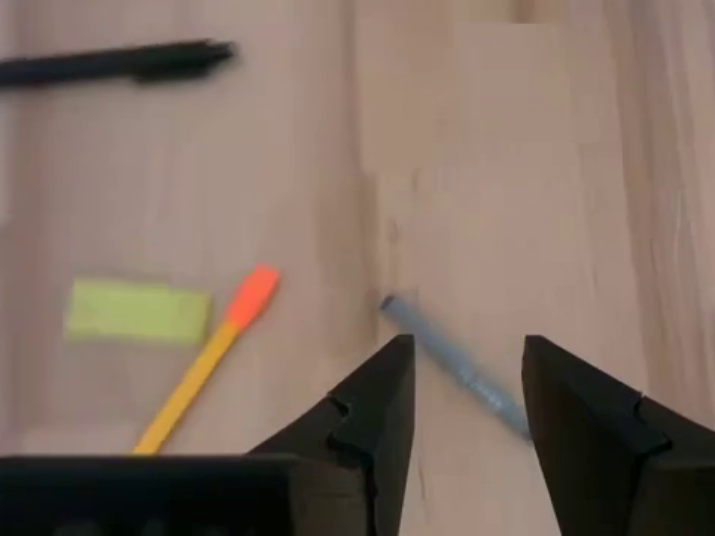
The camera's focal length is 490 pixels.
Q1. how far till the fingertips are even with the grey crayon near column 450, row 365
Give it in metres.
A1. approx. 0.069 metres

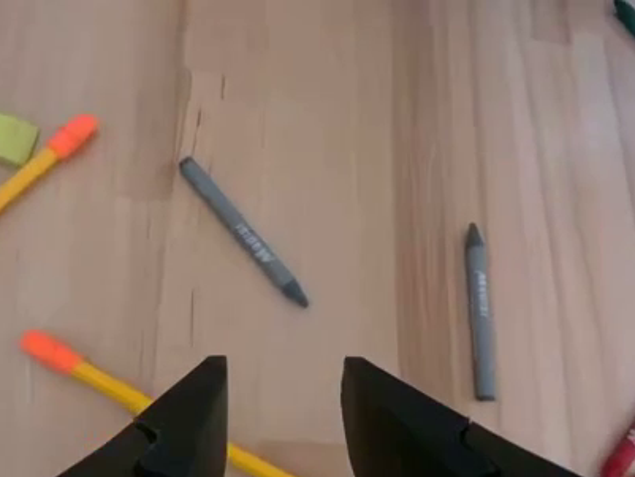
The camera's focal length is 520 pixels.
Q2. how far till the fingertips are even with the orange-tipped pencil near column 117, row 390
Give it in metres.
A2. approx. 0.083 metres

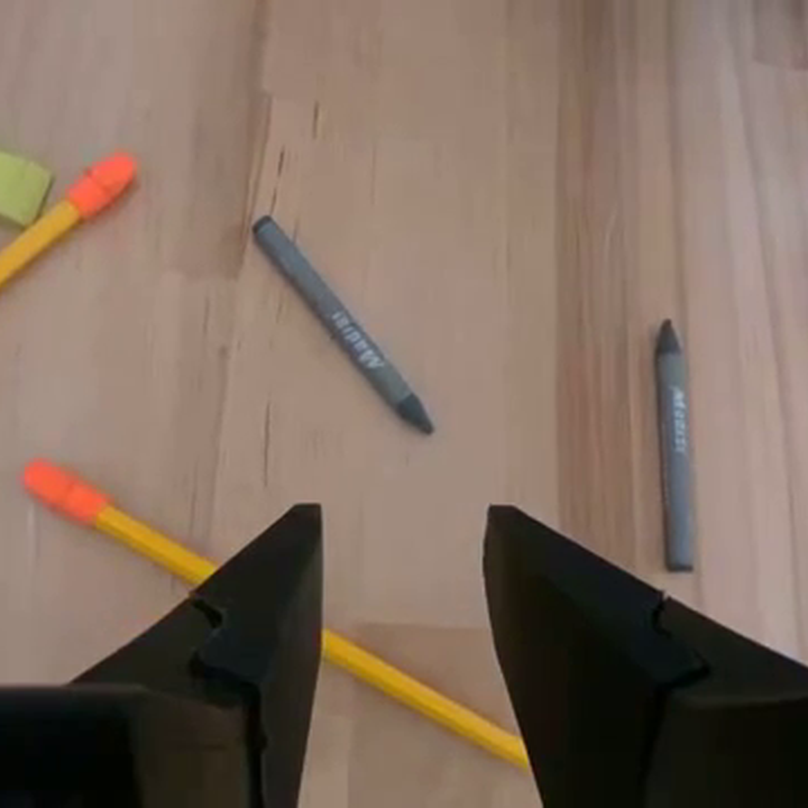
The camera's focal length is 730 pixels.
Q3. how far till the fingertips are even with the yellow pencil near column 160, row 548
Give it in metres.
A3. approx. 0.083 metres

